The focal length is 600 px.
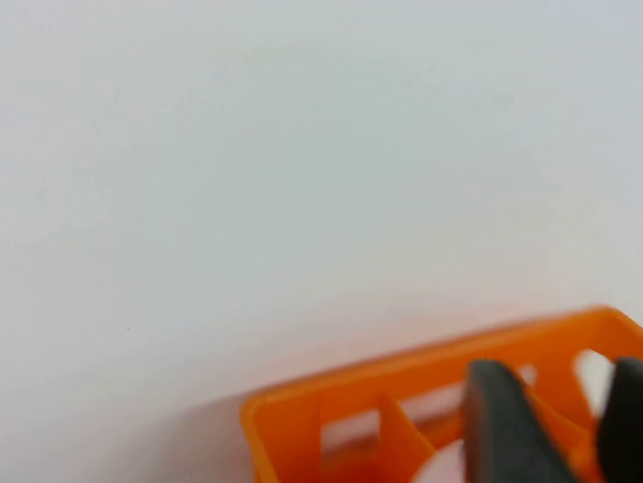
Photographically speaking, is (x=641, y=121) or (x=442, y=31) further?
(x=641, y=121)

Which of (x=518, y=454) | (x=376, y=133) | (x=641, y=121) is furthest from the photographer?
(x=641, y=121)

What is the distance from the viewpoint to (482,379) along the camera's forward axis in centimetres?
10.2

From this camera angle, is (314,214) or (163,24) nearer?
(163,24)

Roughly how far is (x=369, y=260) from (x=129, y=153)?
13.2 cm

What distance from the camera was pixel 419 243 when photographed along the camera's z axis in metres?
0.316

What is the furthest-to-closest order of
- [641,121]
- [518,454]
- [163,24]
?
[641,121] → [163,24] → [518,454]

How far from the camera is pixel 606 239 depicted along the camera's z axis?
381 mm

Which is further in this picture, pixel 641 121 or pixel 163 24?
pixel 641 121

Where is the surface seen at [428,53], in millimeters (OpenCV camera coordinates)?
(46, -81, 253)

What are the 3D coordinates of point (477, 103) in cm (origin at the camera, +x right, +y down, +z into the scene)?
(7.2, -6.6, 27.5)

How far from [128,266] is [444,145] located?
0.494ft

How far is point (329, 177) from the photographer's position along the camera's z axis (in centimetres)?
26.7

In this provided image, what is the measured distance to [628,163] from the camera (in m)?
0.346

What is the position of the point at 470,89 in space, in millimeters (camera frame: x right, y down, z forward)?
(67, -71, 269)

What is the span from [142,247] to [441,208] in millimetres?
147

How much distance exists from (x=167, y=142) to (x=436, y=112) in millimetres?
117

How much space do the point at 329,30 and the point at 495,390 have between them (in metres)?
0.173

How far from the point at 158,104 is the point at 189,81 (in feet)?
0.047

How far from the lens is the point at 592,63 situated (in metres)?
0.290

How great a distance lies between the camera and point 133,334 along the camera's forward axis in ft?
0.899

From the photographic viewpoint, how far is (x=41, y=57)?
0.198 meters

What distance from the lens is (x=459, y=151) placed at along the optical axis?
287 millimetres
